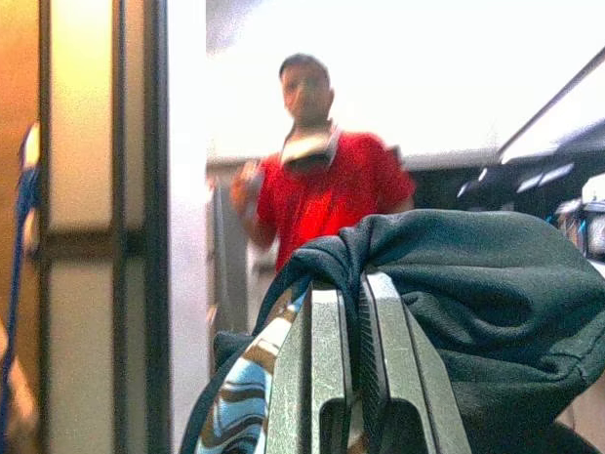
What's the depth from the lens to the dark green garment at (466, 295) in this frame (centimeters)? 10.5 cm
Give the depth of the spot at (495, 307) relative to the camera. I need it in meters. 0.103 m
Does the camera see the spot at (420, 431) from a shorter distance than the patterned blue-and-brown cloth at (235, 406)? Yes
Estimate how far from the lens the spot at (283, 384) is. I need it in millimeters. 71 mm
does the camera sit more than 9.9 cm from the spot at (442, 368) No
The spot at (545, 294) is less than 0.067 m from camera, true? No
